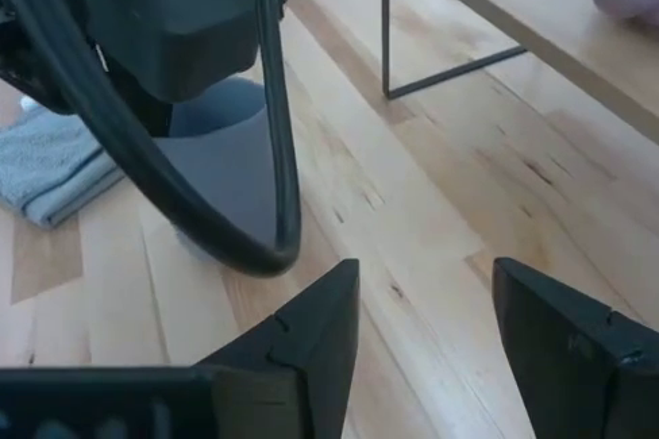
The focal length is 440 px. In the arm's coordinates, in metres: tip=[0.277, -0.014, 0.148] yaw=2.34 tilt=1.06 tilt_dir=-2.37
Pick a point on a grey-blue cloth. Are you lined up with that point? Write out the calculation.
Grey-blue cloth: pixel (39, 166)
Where the gripper would land if lowered vertically: (407, 432)
Offset right in the picture ≈ -0.297 m
Offset up in the picture ≈ 0.194 m
Picture right, in the arm's axes = (cos(yaw), sin(yaw)) = (cos(2.34), sin(2.34)) = (-0.696, 0.718)
Picture up, in the arm's axes = (-sin(yaw), cos(yaw)) = (-0.718, -0.696)
Move = offset right · picture right + offset up · picture up = -0.297 · (-0.696, 0.718) + 0.194 · (-0.718, -0.696) = (0.067, -0.348) m
New position = tip + move = (0.277, -0.014) + (0.067, -0.348) = (0.344, -0.362) m
Distance to move = √(0.067² + (-0.348)²) = 0.354 m
Lined up (within 0.02 m)? 0.354 ≥ 0.02, so no
